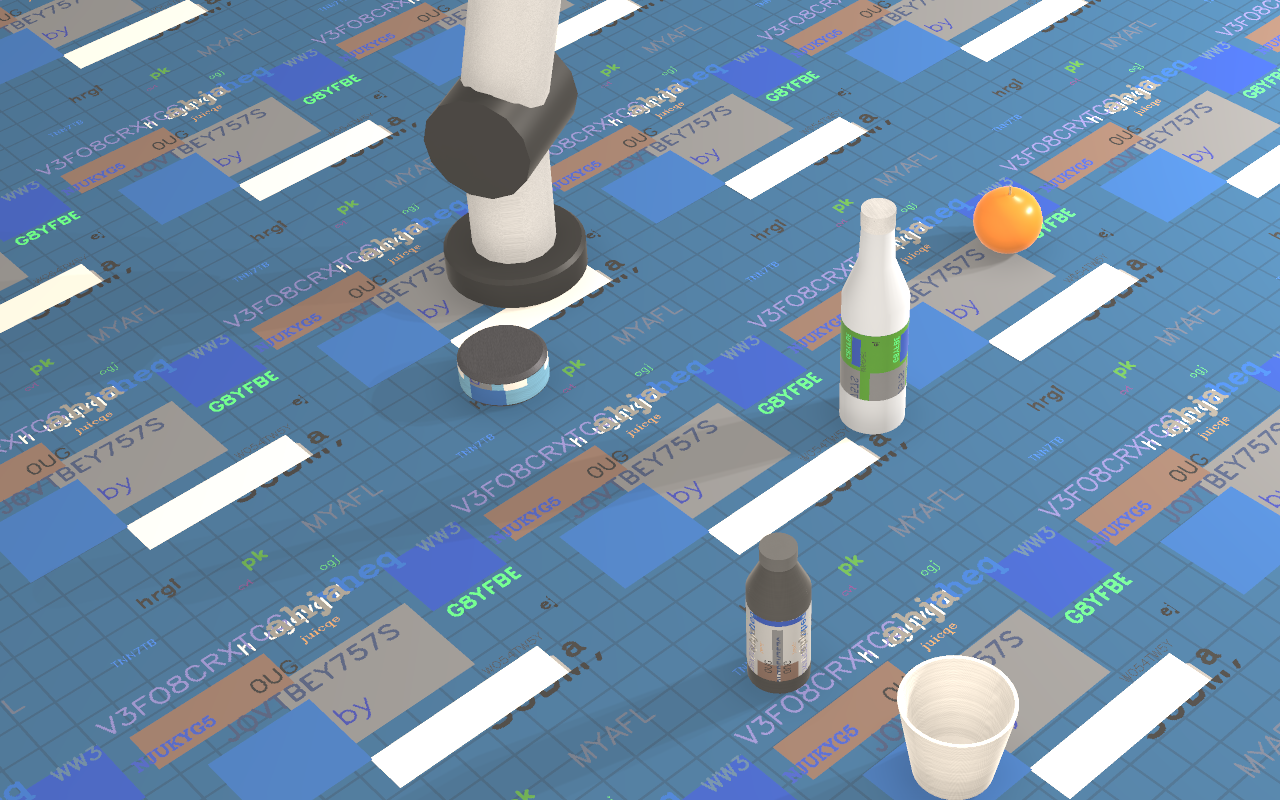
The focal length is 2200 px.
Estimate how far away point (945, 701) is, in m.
1.698
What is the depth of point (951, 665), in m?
1.680
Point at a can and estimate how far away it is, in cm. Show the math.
Pixel: (503, 365)
Edge pixels: (457, 365), (548, 365)
Apparent span = 548 - 457 = 91 px
Actual span ≈ 8.4 cm
Distance = focal length · actual span / apparent span = 2200 · 8.4 / 91 = 203.1 cm
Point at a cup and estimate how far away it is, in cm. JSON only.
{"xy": [956, 716], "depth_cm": 170.5}
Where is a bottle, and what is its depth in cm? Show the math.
Pixel: (778, 617)
Edge pixels: (746, 613), (810, 613)
Apparent span = 810 - 746 = 64 px
Actual span ≈ 5.0 cm
Distance = focal length · actual span / apparent span = 2200 · 5.0 / 64 = 171.9 cm
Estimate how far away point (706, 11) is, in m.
2.546
